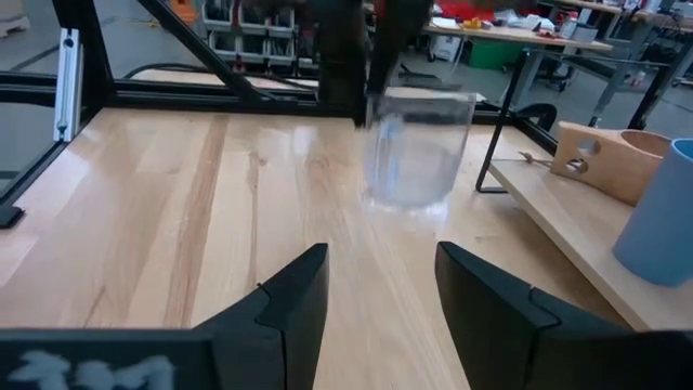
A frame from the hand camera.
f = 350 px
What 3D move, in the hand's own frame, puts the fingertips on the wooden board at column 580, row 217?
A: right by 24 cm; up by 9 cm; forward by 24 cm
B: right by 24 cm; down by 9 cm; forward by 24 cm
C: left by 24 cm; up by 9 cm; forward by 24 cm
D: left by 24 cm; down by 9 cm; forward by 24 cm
B
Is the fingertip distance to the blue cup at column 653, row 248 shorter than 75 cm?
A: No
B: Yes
B
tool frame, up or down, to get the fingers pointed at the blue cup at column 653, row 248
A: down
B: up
A
